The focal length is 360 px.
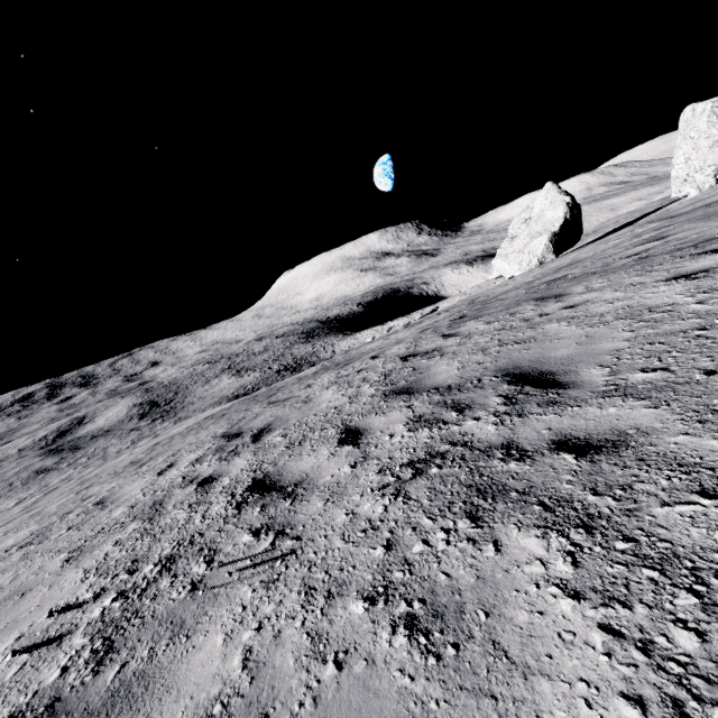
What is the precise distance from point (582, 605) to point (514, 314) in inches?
237

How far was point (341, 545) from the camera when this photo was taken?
2186 mm

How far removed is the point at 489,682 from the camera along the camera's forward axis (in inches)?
47.1

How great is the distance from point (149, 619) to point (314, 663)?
52.8 inches

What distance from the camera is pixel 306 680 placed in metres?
1.44

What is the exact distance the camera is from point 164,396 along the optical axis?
79.4 m

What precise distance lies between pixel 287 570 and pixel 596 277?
24.3 ft

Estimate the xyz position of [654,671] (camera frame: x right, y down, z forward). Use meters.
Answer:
(0.87, 0.92, 1.06)

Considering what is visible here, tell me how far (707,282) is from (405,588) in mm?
4922

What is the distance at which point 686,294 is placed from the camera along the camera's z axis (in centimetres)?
406

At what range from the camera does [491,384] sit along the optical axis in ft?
12.4

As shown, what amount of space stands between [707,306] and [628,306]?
0.97 metres

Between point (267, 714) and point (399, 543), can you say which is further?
point (399, 543)

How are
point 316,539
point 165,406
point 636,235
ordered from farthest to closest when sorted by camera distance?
1. point 165,406
2. point 636,235
3. point 316,539

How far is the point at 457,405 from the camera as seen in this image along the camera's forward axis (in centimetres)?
361

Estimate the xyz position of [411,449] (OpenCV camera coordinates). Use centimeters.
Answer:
(45, 77, 307)

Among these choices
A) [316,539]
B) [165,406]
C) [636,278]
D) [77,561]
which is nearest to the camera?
[316,539]

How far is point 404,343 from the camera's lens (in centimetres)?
878

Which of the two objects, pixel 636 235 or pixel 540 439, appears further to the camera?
pixel 636 235

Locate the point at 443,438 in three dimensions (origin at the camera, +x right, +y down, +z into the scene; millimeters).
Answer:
(717, 669, 3037)

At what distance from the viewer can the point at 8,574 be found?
412 cm

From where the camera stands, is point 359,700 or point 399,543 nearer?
point 359,700

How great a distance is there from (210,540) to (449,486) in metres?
1.97
